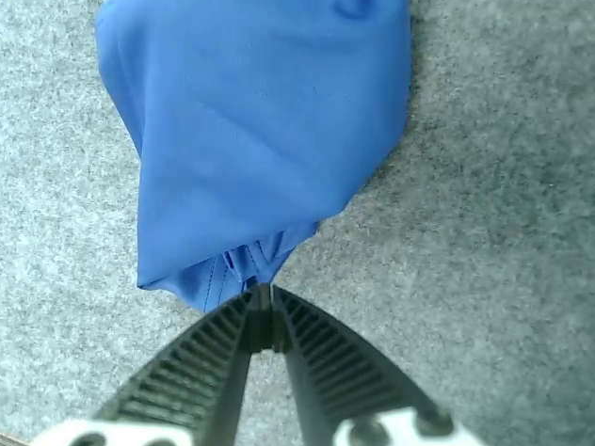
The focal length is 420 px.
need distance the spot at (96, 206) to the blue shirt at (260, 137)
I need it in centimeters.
Approx. 13.2 cm
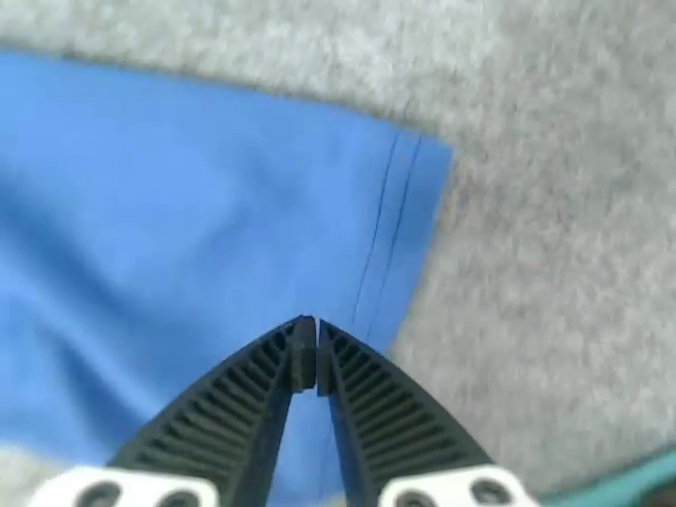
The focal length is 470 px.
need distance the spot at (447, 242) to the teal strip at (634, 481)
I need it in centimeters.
Approx. 13.8 cm
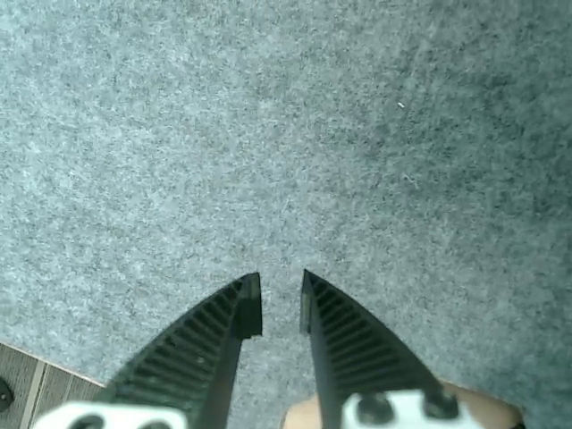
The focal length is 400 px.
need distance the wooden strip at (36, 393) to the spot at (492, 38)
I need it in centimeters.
Approx. 133.4 cm
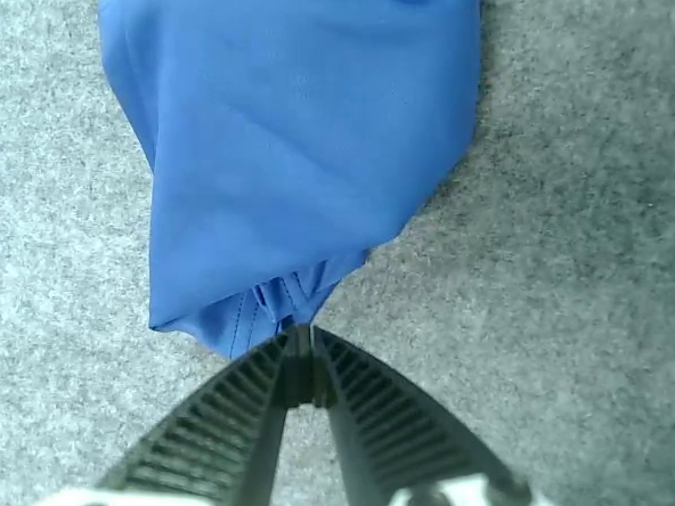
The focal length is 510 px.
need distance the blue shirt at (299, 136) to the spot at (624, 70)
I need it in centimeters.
Approx. 13.4 cm
